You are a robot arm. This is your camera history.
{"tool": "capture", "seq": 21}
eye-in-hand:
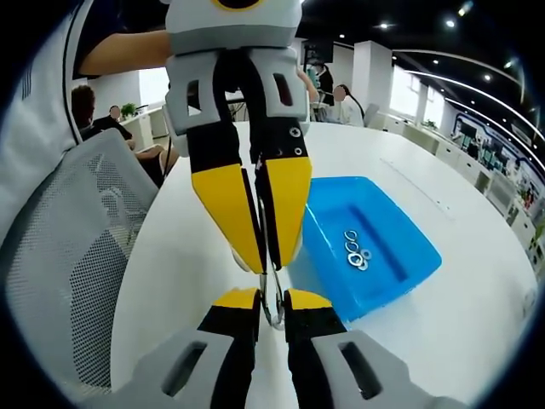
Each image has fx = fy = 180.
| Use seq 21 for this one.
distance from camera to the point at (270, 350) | 114 mm |
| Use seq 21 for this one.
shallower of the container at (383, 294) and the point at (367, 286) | the container at (383, 294) |
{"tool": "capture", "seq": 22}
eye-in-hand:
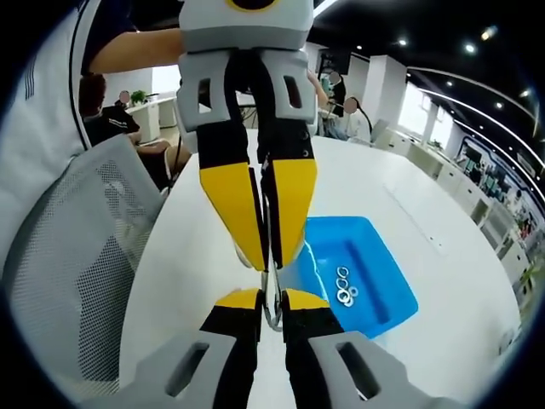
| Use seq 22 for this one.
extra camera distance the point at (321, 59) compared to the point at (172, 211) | 1150 mm |
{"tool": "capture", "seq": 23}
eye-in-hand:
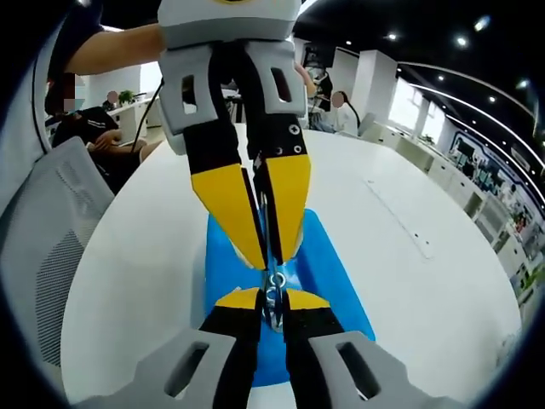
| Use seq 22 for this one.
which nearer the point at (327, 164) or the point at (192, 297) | the point at (192, 297) |
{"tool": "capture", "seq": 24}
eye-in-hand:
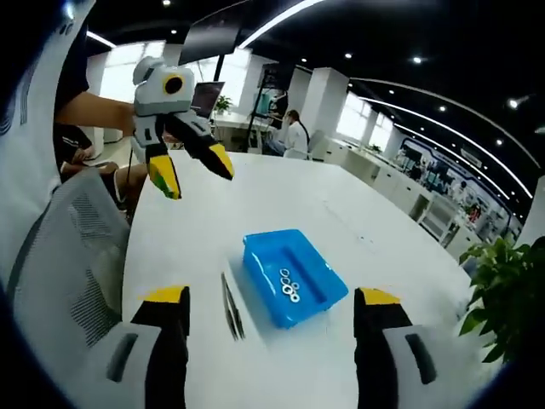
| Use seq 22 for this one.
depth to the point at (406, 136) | 2494 mm |
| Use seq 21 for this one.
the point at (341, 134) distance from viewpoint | 662 mm |
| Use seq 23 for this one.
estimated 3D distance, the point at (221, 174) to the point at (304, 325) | 73 mm |
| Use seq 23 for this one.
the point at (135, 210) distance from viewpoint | 236 mm |
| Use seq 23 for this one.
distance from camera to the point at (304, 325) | 66 mm |
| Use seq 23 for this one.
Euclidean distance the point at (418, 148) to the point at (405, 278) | 3075 mm |
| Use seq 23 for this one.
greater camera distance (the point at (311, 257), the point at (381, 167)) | the point at (381, 167) |
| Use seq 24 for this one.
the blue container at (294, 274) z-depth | 326 mm |
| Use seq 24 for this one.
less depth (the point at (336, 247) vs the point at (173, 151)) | the point at (336, 247) |
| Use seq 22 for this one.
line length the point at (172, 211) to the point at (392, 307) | 379 mm |
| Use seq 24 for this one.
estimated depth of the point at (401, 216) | 795 mm |
